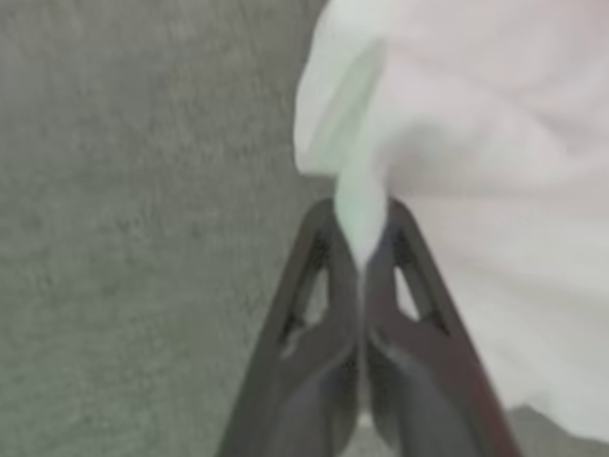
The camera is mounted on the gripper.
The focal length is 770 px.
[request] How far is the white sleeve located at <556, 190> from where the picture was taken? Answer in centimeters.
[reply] 12.9 cm
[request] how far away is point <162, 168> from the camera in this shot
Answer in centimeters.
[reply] 14.1 cm
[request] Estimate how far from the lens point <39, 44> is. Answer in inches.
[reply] 5.4 in
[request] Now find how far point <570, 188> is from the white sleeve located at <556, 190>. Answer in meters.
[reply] 0.003 m
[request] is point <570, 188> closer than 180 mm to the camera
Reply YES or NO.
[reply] YES
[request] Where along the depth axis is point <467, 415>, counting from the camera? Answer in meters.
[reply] 0.071 m
